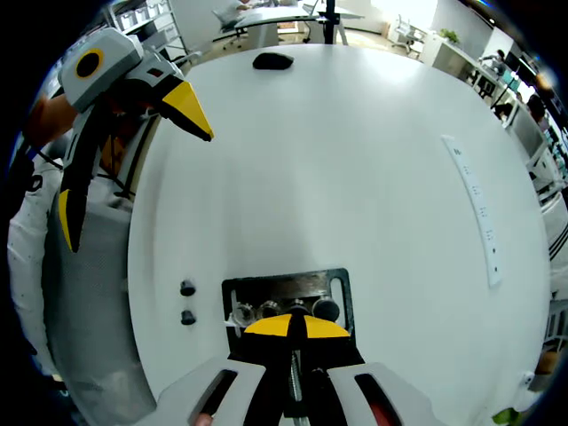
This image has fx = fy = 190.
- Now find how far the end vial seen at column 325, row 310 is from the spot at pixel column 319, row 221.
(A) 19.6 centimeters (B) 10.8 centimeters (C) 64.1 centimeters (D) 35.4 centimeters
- (B)
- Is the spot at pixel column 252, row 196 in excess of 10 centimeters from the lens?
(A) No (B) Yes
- (B)
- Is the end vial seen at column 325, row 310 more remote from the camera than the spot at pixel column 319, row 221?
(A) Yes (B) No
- (B)
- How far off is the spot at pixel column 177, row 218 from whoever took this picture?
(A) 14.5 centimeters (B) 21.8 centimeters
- (B)
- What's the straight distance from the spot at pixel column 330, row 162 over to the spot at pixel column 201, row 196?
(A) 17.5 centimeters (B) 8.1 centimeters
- (A)
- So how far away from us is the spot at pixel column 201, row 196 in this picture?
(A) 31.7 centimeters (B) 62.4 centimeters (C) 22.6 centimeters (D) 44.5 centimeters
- (C)
